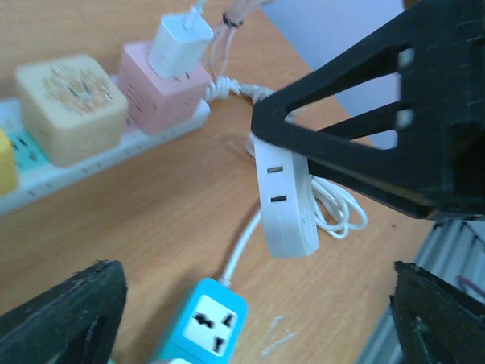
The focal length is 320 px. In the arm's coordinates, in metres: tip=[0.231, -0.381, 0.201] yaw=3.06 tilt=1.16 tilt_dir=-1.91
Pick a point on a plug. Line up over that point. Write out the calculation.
Plug: at (203, 333)
Spot straight below the gripper: (126, 347)
Offset right in the picture ≈ 0.047 m
Offset up in the picture ≈ 0.010 m
Picture right, in the arm's axes = (cos(yaw), sin(yaw)) = (cos(3.06), sin(3.06)) = (-0.997, 0.082)
Picture up, in the arm's axes = (-sin(yaw), cos(yaw)) = (-0.082, -0.997)
Move = offset right * picture right + offset up * picture up = 0.047 * (-0.997, 0.082) + 0.010 * (-0.082, -0.997) = (-0.048, -0.006) m
Goal = tip + move = (0.231, -0.381) + (-0.048, -0.006) = (0.183, -0.387) m
Length of the move = sqrt((-0.048)^2 + (-0.006)^2) = 0.048 m
Lined up before the move (within 0.02 m)? 0.048 >= 0.02, so no
